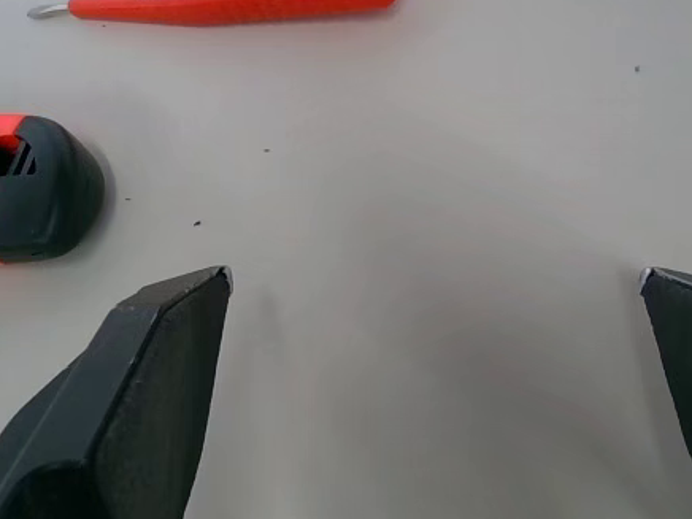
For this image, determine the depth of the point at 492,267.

Approx. 0.112 meters

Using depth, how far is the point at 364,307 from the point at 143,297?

Approx. 0.043 meters

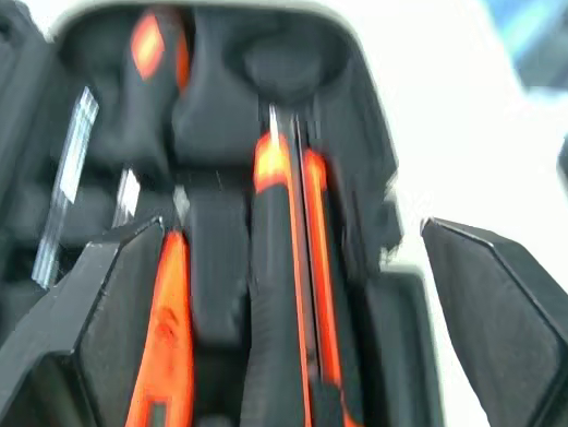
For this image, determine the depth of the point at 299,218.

Approx. 0.145 meters

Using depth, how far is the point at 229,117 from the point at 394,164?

Approx. 0.067 meters

